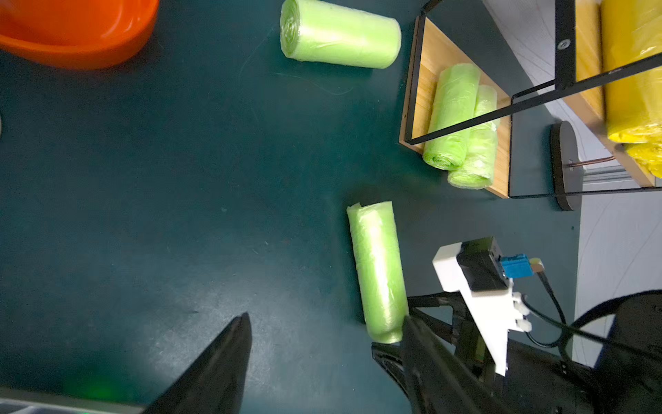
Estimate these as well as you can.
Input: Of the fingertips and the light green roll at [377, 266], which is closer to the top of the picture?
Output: The light green roll at [377, 266].
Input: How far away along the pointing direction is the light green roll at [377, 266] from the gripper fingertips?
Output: 119 millimeters.
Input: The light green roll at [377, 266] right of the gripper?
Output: Yes.
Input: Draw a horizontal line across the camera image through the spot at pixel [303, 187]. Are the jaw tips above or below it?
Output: Below.
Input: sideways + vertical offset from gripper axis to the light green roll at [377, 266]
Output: 50 millimeters right, 74 millimeters down.
